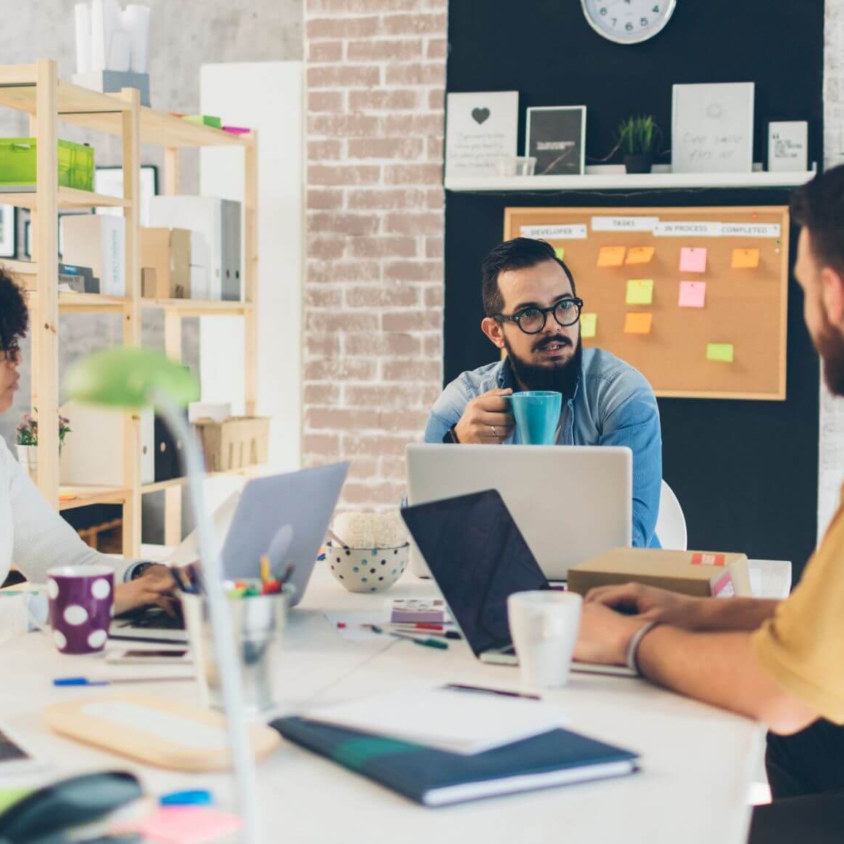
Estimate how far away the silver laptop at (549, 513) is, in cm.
202.3
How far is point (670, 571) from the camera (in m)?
1.768
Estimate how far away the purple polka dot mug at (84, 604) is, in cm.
157.8
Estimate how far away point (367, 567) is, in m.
2.041
